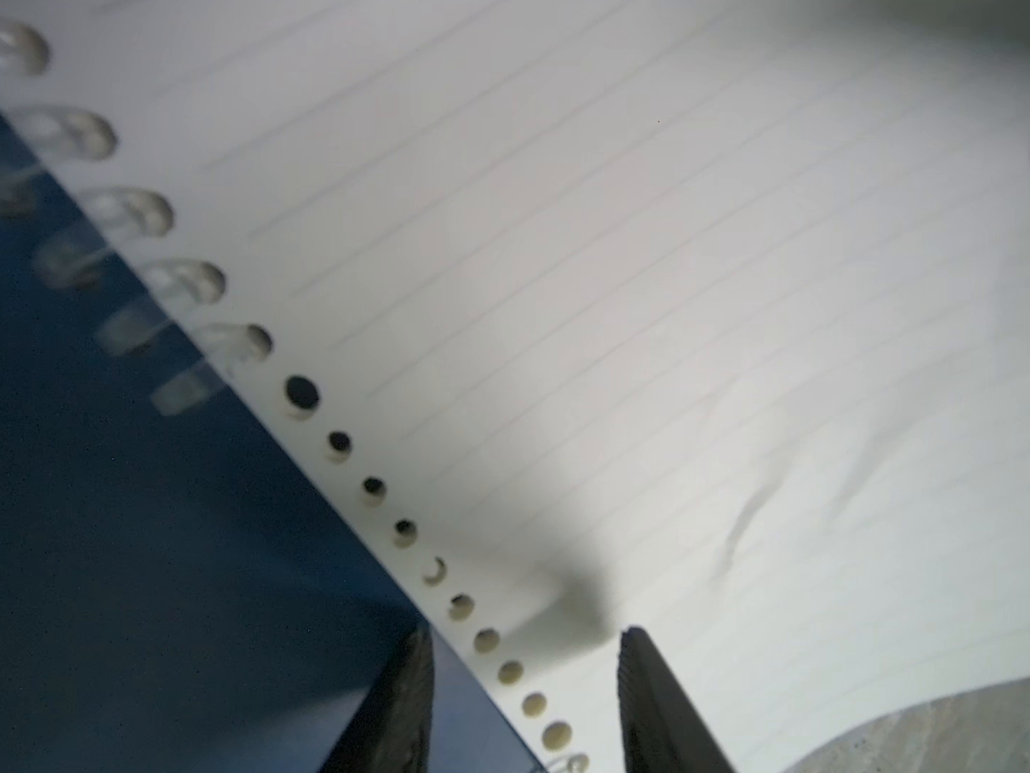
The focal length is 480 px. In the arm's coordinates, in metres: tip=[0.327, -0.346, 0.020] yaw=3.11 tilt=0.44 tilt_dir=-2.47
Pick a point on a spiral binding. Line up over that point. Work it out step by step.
Spiral binding: at (96, 134)
Where the gripper would land: (513, 614)
Error right in the image: about -0.060 m
Error up in the image: about 0.085 m
Image right, in the arm's axes = (cos(yaw), sin(yaw)) = (cos(3.11), sin(3.11)) = (-1.000, 0.032)
Image up, in the arm's axes = (-sin(yaw), cos(yaw)) = (-0.032, -1.000)
Move = error right * image right + error up * image up = -0.060 * (-1.000, 0.032) + 0.085 * (-0.032, -1.000) = (0.057, -0.087) m
New position = tip + move = (0.327, -0.346) + (0.057, -0.087) = (0.384, -0.433) m
Distance to move = sqrt(0.057^2 + (-0.087)^2) = 0.104 m
Lined up already (within 0.02 m)? 0.104 >= 0.02, so no
